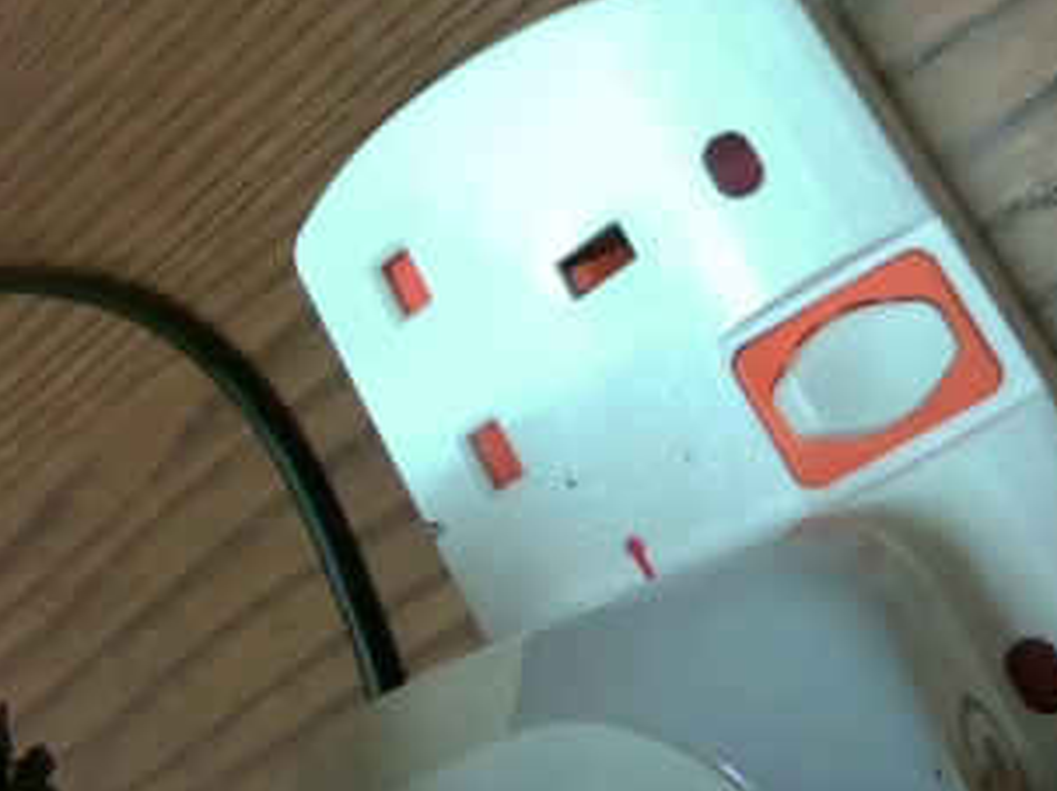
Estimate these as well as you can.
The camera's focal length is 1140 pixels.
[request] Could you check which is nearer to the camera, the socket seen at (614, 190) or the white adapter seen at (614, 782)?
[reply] The white adapter, I think.
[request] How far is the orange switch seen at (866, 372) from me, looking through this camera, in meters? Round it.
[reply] About 0.11 meters from the camera.
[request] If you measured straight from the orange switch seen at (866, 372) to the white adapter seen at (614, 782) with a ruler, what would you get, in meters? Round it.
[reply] ~0.05 meters
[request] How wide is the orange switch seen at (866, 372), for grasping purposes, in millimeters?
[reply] Something like 15 millimeters.
